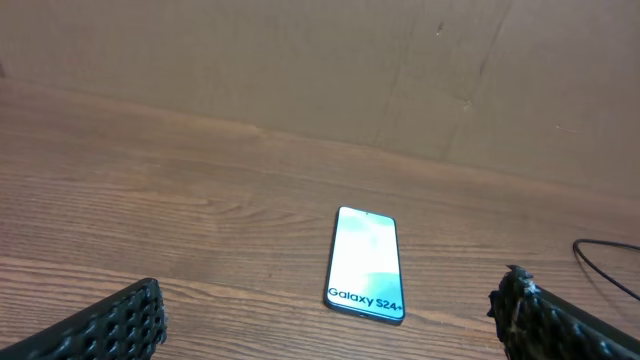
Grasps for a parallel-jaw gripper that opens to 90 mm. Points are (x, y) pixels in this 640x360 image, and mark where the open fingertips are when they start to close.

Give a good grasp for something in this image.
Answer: [[323, 250], [403, 270]]

